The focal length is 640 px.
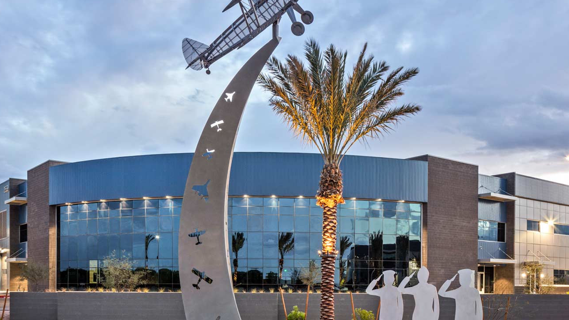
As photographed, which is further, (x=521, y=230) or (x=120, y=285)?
(x=521, y=230)

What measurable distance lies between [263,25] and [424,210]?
103 ft

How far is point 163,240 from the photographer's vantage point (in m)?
38.8

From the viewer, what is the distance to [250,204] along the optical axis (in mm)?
38173

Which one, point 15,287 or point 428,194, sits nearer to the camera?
point 428,194

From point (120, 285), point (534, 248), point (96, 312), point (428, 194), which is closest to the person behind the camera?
point (96, 312)

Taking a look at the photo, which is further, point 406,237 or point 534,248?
point 534,248

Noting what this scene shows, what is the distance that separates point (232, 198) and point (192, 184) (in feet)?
89.7

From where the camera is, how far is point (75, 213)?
42.3 meters

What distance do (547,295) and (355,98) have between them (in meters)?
13.4

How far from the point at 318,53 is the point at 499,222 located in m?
32.6

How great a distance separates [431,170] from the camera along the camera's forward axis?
40992 mm

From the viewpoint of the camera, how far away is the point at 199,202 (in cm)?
1077

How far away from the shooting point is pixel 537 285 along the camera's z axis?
150ft

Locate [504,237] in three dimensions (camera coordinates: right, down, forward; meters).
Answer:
(16.17, 5.67, 47.15)

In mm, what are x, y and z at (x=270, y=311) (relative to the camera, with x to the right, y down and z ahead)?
(-536, 5681, 23703)

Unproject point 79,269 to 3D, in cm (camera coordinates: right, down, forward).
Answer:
(-1370, 728, 4200)

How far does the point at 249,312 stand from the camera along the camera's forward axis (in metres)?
23.5

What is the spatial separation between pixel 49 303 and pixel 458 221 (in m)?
27.3

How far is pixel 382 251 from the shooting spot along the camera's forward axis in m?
39.4

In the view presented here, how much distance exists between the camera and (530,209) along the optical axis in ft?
159

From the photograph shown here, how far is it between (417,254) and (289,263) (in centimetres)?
836

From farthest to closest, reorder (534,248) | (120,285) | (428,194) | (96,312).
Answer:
(534,248) > (428,194) > (120,285) > (96,312)
